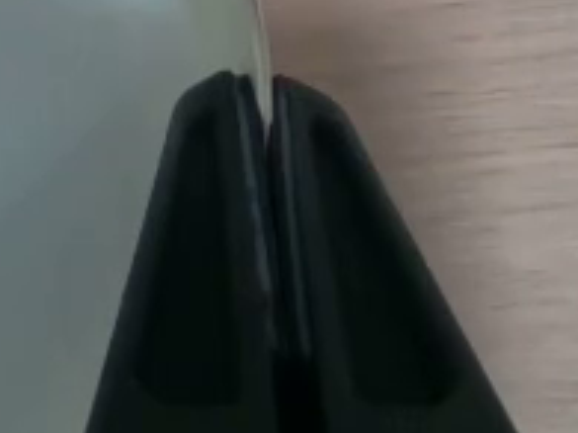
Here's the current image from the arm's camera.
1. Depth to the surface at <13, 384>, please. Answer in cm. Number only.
16.1
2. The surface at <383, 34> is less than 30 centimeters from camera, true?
yes
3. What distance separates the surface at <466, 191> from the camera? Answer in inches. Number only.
6.4
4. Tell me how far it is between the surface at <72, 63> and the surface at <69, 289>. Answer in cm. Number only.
3.7
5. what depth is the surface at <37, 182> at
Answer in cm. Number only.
15.9
